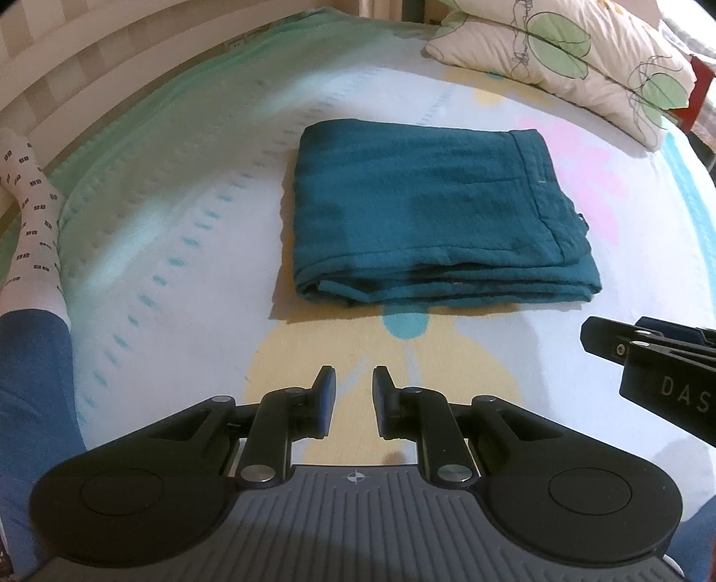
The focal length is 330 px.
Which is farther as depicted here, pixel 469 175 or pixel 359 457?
pixel 469 175

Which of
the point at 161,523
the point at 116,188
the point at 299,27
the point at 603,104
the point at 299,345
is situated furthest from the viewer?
the point at 299,27

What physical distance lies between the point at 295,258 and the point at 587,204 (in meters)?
0.362

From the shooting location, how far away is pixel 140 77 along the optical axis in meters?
0.432

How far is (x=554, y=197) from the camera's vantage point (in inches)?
11.26

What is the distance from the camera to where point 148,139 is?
41.6 cm

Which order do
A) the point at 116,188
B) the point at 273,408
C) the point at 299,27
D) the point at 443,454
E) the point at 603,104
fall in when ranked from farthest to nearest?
the point at 299,27
the point at 603,104
the point at 116,188
the point at 273,408
the point at 443,454

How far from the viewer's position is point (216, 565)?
0.035m

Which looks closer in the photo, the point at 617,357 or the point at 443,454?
the point at 443,454

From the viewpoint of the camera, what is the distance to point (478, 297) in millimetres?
268

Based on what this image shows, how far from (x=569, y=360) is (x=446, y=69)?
1.958 ft

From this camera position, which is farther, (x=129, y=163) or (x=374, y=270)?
(x=129, y=163)

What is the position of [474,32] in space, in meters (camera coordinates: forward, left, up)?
(0.468, -0.233, 0.541)

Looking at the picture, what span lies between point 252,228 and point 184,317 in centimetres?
11.1

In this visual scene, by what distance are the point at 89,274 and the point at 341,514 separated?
0.397 metres

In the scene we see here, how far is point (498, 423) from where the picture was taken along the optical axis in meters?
0.077

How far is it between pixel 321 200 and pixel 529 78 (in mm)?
562

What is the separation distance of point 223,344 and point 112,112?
57.0 centimetres

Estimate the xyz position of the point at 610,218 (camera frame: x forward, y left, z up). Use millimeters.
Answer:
(324, -325, 108)

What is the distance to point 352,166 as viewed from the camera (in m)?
0.316

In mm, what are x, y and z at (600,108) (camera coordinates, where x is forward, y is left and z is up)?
(448, -494, 395)

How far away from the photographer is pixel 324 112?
0.425 metres

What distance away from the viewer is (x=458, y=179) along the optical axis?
30.1 centimetres
